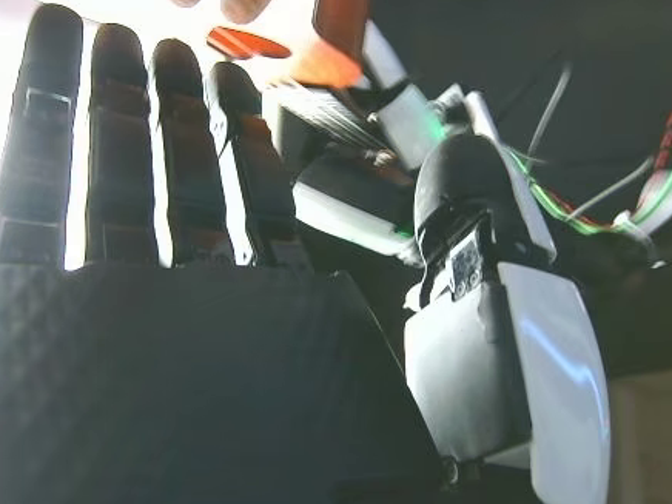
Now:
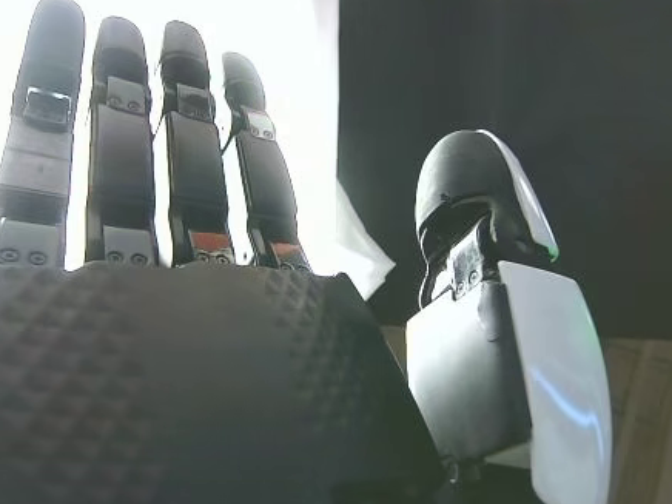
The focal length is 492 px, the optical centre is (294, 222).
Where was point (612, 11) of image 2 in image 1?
[494, 102]
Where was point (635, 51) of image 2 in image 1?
[521, 133]
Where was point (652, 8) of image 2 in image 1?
[527, 95]
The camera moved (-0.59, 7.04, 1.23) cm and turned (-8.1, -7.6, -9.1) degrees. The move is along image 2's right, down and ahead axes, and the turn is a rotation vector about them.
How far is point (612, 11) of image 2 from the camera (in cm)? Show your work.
Same point in image 1: (494, 102)
Lens distortion: too large to triangulate
Estimated depth ~ 69.5 cm
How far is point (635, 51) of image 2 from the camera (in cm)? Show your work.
Same point in image 1: (521, 133)
Lens distortion: too large to triangulate
Estimated depth ~ 70.6 cm
